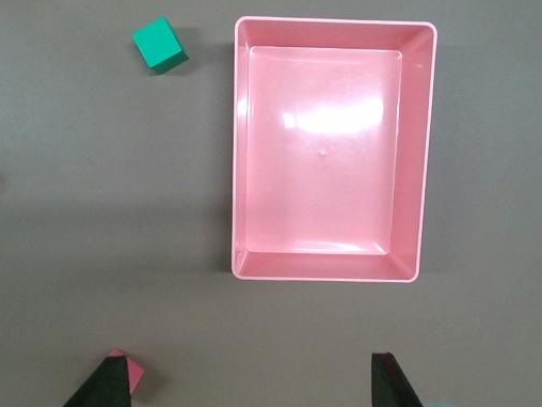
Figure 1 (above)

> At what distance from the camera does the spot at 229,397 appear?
26 in
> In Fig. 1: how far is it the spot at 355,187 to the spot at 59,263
18 in
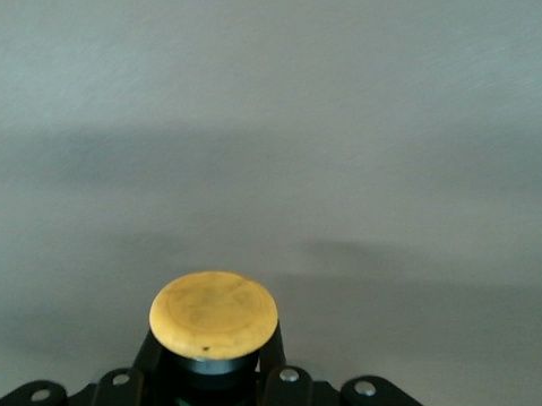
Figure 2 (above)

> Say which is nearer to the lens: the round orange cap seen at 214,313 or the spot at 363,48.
The round orange cap seen at 214,313
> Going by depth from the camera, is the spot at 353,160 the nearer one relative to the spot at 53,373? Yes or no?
Yes
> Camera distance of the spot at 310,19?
8 in
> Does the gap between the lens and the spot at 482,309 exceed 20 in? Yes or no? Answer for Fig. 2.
No
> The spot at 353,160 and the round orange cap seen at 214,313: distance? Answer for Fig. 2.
4 in
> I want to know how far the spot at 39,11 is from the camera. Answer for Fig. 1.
23 in
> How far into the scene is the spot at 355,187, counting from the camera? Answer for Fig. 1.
24 in
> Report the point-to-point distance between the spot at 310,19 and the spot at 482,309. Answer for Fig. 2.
6 in
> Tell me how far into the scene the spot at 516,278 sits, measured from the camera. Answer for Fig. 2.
8 in
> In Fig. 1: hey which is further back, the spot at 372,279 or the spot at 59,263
The spot at 59,263
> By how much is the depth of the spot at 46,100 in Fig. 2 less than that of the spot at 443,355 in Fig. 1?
17 in
